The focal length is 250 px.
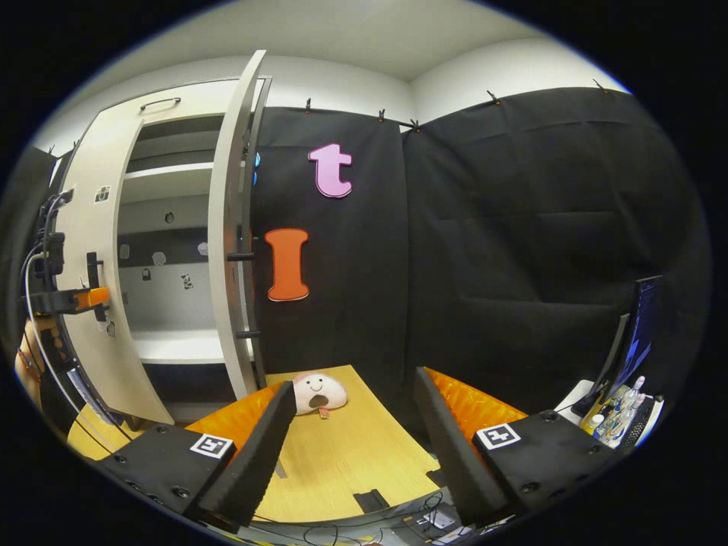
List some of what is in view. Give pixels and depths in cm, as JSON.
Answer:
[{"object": "desk", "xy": [347, 462], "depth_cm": 45.7}, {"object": "small plush toy", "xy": [318, 393], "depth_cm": 65.7}]

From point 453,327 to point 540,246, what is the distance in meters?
0.49

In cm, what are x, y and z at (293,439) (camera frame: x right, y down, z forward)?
(-19.5, 55.0, 52.7)

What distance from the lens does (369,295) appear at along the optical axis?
98.6cm

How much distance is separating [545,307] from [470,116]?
89.6 centimetres

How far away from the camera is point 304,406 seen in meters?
0.64

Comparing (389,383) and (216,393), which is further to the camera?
(389,383)

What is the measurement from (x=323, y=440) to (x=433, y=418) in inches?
26.05

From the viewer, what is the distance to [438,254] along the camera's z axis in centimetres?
96.4

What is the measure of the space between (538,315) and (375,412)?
65.2 centimetres

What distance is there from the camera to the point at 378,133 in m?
0.95

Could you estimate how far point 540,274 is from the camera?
641 mm

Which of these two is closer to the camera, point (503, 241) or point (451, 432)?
point (451, 432)

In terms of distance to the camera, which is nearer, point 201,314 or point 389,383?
point 201,314

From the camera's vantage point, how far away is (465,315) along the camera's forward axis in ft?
2.85

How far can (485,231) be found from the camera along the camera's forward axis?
0.80 m

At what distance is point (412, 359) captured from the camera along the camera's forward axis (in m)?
1.06

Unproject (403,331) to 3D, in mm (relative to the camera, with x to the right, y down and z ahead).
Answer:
(182, 301, 1076)
